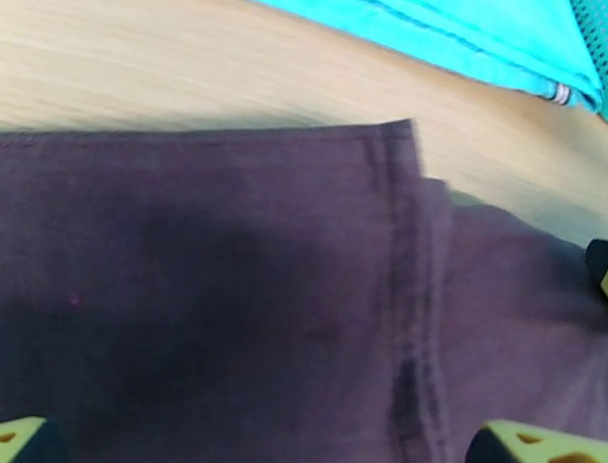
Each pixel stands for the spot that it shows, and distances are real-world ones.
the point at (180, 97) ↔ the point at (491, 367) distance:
0.185 m
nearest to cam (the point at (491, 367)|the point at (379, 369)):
the point at (379, 369)
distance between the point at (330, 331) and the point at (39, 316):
0.104 m
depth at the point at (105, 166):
0.152 m
